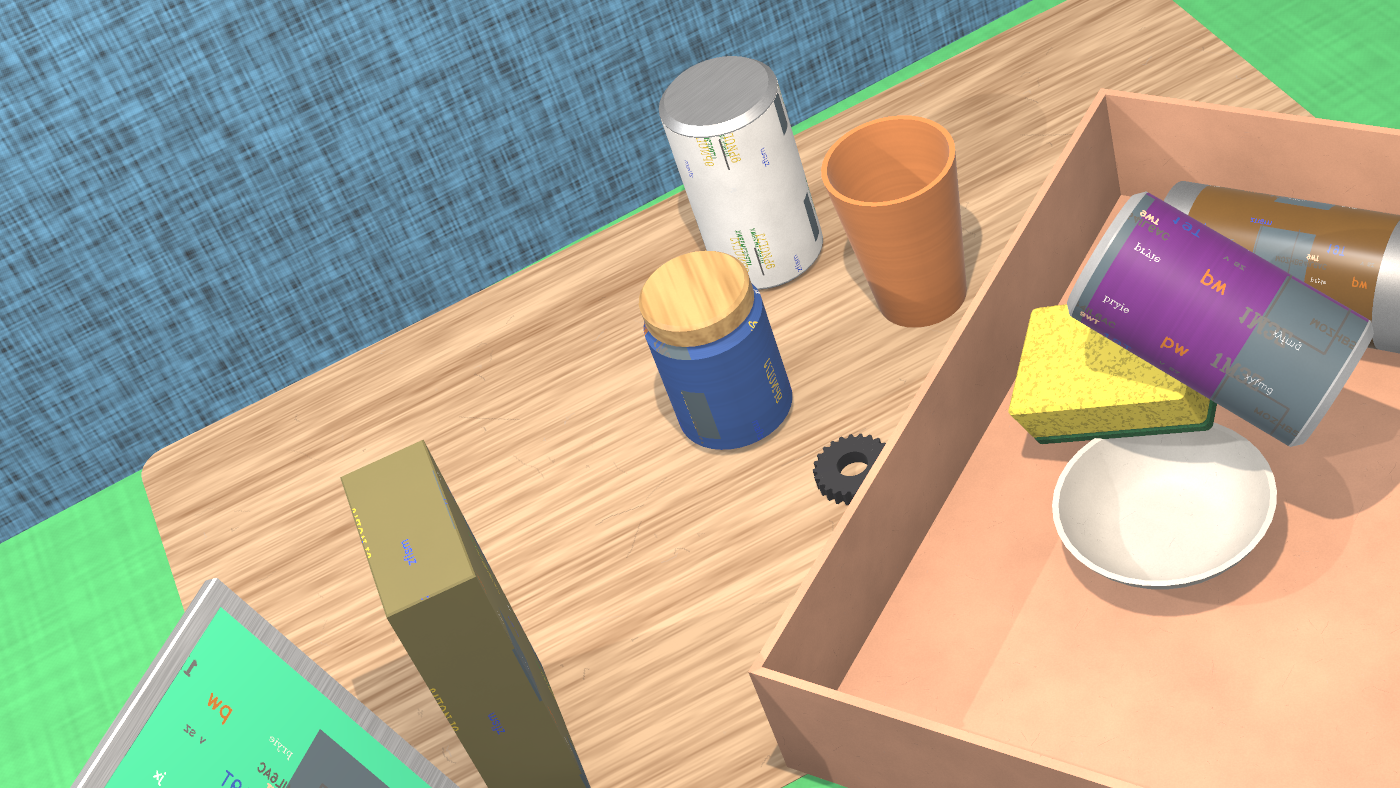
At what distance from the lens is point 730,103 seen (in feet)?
3.64

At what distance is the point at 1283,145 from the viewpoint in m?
1.07

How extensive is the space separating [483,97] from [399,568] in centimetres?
64.0

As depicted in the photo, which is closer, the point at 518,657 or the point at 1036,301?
the point at 518,657

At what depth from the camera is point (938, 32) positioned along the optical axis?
5.208 feet

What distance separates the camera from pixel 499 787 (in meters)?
0.94

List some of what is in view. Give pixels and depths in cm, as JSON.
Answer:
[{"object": "cup", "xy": [905, 230], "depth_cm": 107.2}, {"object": "can", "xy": [1219, 318], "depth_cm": 91.1}]

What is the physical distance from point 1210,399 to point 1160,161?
225 millimetres

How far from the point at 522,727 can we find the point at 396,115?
616mm

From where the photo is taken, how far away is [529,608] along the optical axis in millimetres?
1067

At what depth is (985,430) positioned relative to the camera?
1.06 m

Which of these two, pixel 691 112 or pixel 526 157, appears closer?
pixel 691 112

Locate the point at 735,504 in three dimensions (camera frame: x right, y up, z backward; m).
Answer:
(0.018, -0.057, -1.079)

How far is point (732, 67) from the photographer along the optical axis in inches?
44.54

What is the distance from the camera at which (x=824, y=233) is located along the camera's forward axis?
1205 mm

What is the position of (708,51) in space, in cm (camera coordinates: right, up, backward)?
(0.6, 24.7, -150.5)

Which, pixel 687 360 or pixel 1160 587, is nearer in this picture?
pixel 1160 587

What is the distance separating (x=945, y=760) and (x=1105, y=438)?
20.6cm
